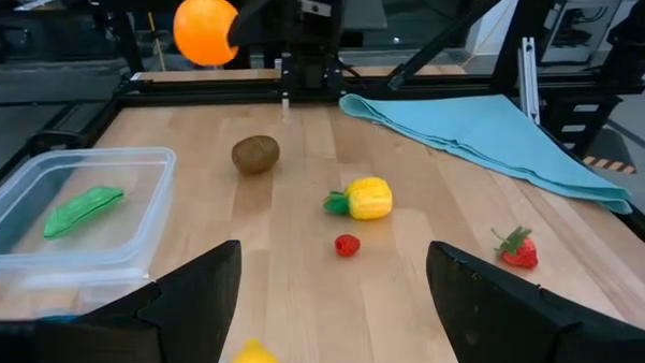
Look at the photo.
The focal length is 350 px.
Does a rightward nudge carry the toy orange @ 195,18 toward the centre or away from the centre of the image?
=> toward the centre
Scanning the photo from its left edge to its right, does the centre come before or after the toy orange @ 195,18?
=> after
